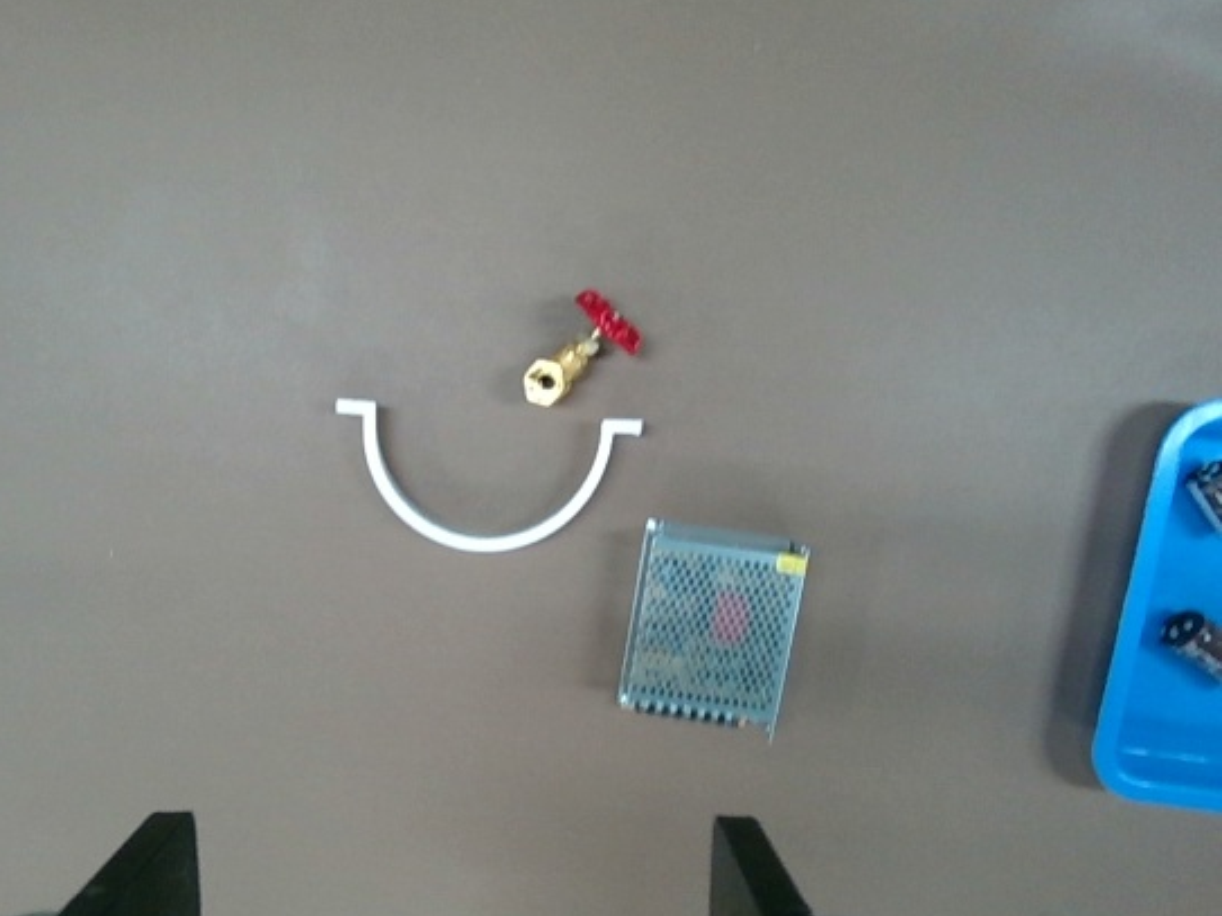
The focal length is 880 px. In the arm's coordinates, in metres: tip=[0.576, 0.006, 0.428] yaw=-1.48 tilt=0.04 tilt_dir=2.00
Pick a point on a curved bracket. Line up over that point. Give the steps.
Curved bracket: at (480, 545)
Going straight down, the gripper lands at: (521, 559)
Error right in the image ≈ -0.026 m
Error up in the image ≈ 0.013 m
Image right, in the arm's axes = (cos(yaw), sin(yaw)) = (cos(-1.48), sin(-1.48)) = (0.091, -0.996)
Image up, in the arm's axes = (-sin(yaw), cos(yaw)) = (0.996, 0.091)
Move = error right * image right + error up * image up = -0.026 * (0.091, -0.996) + 0.013 * (0.996, 0.091) = (0.011, 0.027) m
Goal = tip + move = (0.576, 0.006) + (0.011, 0.027) = (0.587, 0.033) m
Length of the move = sqrt(0.011^2 + 0.027^2) = 0.029 m
Lined up already (within 0.02 m)? 0.029 >= 0.02, so no
